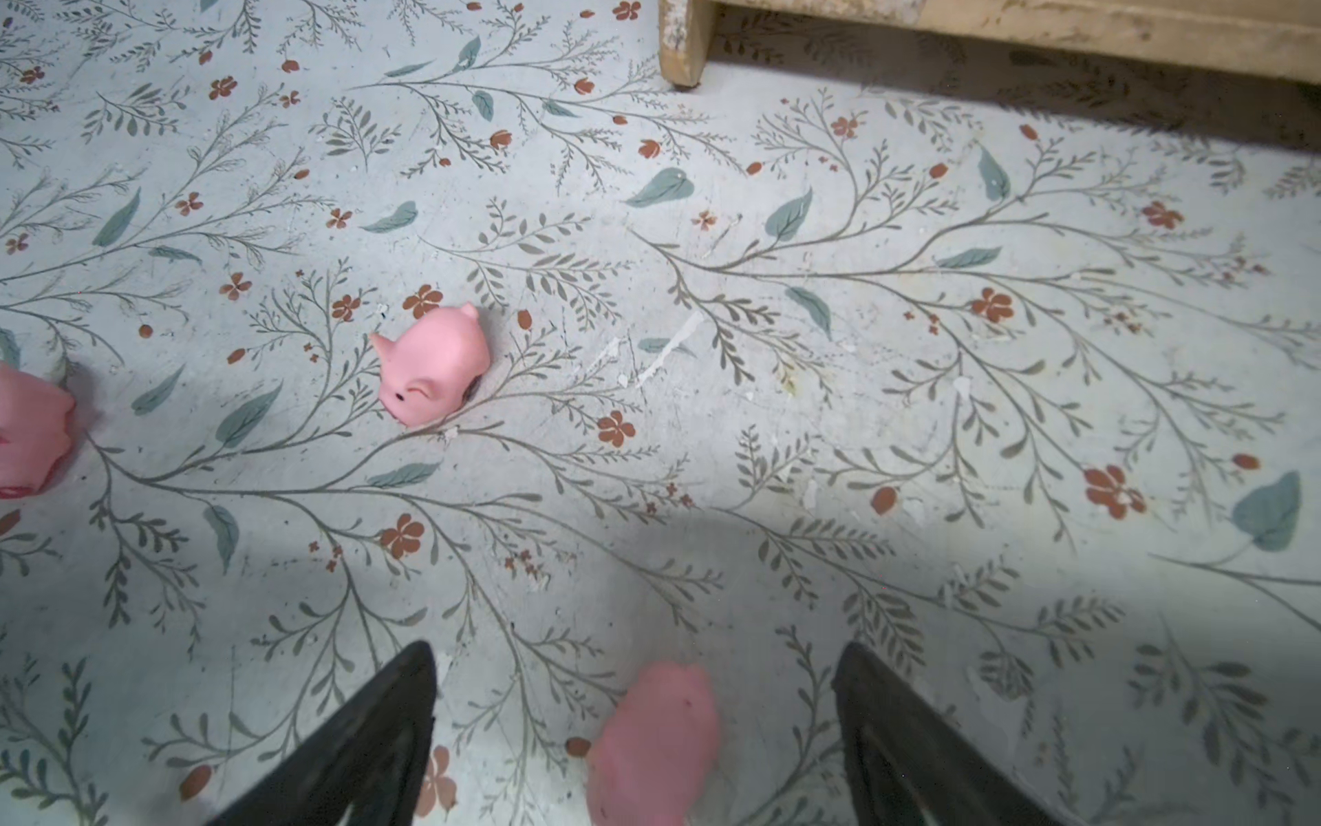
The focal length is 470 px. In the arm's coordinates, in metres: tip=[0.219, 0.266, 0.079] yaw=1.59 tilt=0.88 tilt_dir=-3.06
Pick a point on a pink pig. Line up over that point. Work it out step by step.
Pink pig: pixel (658, 744)
Where the gripper would land: (648, 644)
Error right in the image: about 0.004 m
Error up in the image: about -0.021 m
Image right, in the arm's axes = (cos(yaw), sin(yaw)) = (cos(1.59), sin(1.59)) = (-0.019, 1.000)
Image up, in the arm's axes = (-sin(yaw), cos(yaw)) = (-1.000, -0.019)
Move = error right * image right + error up * image up = 0.004 * (-0.019, 1.000) + (-0.021) * (-1.000, -0.019) = (0.021, 0.004) m
New position = tip + move = (0.219, 0.266) + (0.021, 0.004) = (0.240, 0.270) m
Distance to move = sqrt(0.021^2 + 0.004^2) = 0.021 m
Lined up before the move (within 0.02 m)? 0.021 >= 0.02, so no
